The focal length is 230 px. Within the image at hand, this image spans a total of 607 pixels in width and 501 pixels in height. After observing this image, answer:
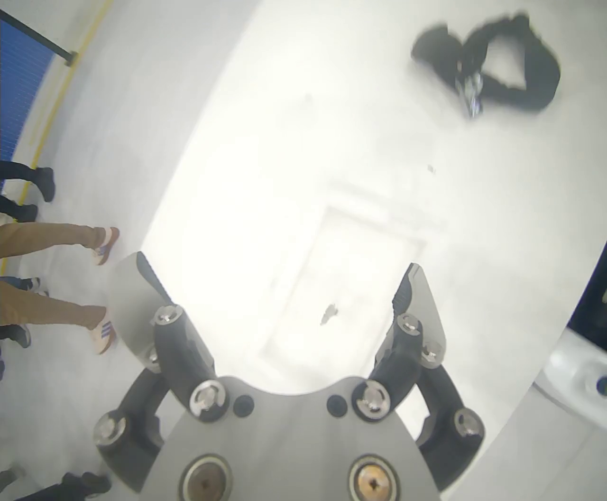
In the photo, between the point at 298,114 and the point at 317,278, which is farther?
the point at 298,114

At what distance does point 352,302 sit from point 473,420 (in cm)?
22.6

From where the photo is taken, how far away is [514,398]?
23.0 cm

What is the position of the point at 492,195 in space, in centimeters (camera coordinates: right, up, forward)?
(23.2, 6.4, 25.4)

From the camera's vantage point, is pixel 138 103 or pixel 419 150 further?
pixel 138 103

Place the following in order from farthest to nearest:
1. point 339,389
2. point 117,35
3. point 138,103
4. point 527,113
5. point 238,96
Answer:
point 117,35, point 138,103, point 238,96, point 527,113, point 339,389

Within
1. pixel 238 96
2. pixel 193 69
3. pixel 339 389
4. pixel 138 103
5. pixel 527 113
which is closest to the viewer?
pixel 339 389

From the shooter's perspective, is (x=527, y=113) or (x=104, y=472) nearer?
(x=527, y=113)

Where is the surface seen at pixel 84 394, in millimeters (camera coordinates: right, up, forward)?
(-1380, -945, 1366)

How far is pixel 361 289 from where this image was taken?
29.2 cm

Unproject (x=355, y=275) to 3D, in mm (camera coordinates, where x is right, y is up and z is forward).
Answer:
(79, -33, 296)

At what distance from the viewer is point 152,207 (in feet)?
4.194

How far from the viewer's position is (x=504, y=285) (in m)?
0.243

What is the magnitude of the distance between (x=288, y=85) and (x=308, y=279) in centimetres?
30.2

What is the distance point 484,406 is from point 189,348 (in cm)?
33.3

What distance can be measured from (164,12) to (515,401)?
242.7cm

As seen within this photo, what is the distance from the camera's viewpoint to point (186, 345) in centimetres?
7.6

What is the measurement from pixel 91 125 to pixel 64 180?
1.516 ft

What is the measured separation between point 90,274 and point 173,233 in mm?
1539

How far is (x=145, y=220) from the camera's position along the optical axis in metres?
1.290

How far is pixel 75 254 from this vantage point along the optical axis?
1.499m

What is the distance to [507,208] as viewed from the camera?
248 mm

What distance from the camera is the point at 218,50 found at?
1211 mm
